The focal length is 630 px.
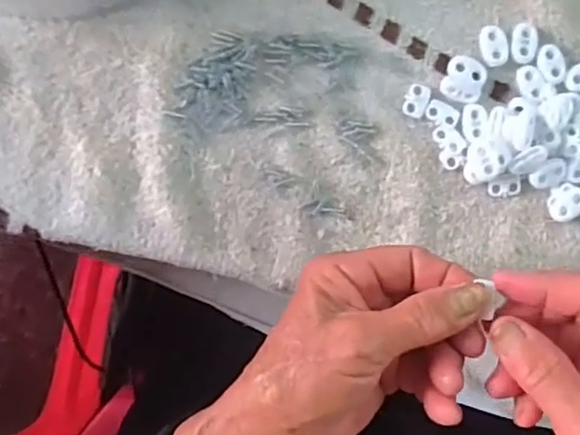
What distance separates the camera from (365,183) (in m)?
0.344

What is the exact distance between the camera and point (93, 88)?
34.4 centimetres

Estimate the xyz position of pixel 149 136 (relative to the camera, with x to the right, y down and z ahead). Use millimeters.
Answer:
(-71, -42, 343)

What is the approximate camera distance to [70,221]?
0.344 m

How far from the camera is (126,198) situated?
0.345m

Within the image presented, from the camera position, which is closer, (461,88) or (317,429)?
(317,429)

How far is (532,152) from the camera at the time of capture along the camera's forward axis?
1.073 ft

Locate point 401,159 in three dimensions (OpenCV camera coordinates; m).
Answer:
(0.063, -0.032, 0.342)

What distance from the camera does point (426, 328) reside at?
265 mm

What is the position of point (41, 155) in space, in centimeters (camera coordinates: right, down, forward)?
(-12.4, -3.2, 34.4)

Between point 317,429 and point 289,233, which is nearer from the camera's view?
point 317,429

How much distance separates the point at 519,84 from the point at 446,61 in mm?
43

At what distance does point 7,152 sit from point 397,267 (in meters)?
0.207

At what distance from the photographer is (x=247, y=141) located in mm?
344

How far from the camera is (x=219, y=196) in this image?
34.5 centimetres

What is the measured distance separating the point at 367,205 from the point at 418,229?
1.24 inches

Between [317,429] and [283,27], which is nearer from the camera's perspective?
[317,429]

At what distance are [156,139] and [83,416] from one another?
18.37 inches

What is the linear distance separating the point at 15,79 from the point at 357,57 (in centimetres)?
17.5

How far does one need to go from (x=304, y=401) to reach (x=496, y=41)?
21.9cm

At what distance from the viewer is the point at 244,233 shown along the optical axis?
345mm
